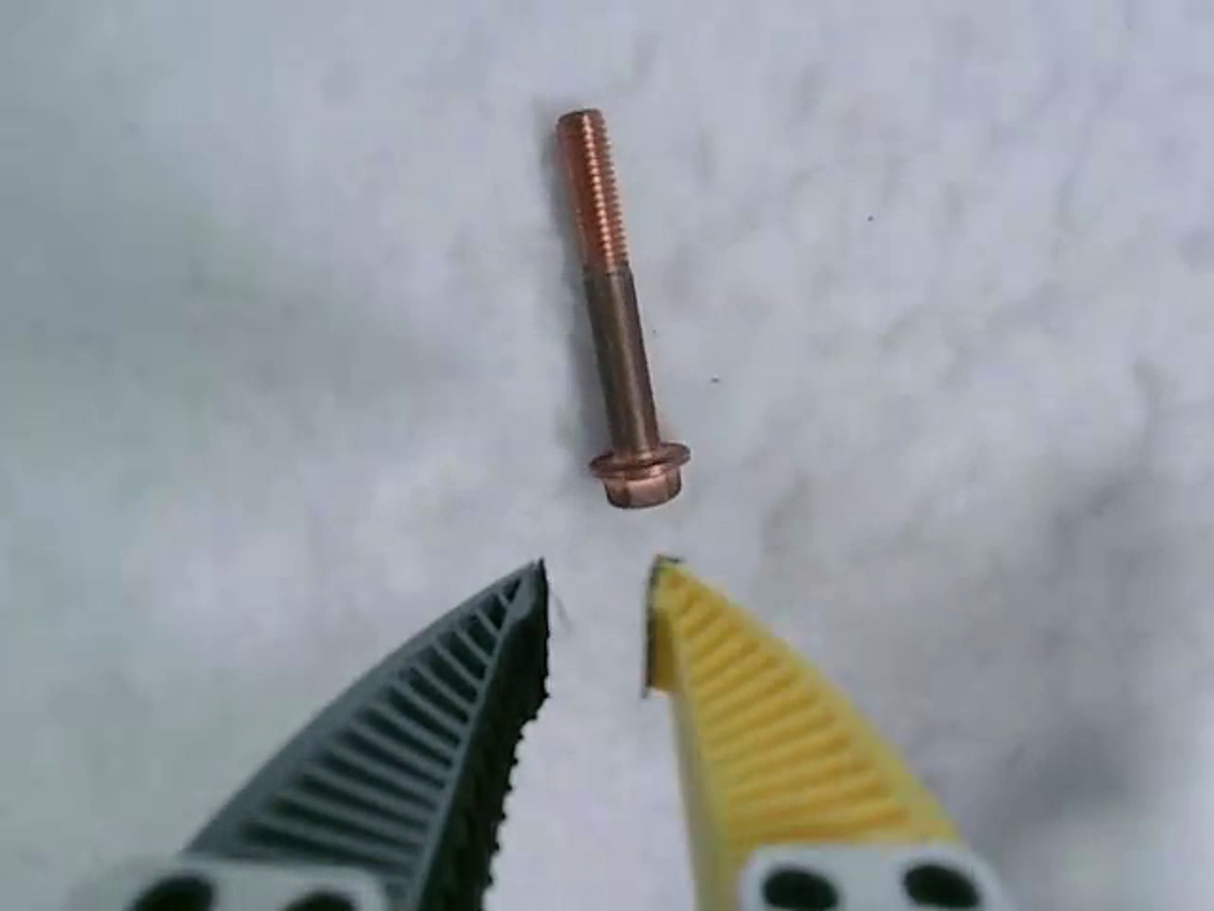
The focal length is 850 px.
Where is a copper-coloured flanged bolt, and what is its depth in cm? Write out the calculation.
Position in the image: (625, 306)
Edge pixels: (556, 133), (651, 504)
Apparent size = √((651 − 556)² + (504 − 133)²) = 383 px
Real size ≈ 7.3 cm
Distance = focal length × real size / apparent size = 850 × 7.3 / 383 = 16.2 cm
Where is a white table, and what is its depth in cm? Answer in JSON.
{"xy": [987, 285], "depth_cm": 17.2}
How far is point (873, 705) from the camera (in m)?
0.198
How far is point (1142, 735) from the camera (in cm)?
20.3
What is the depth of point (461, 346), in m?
0.172
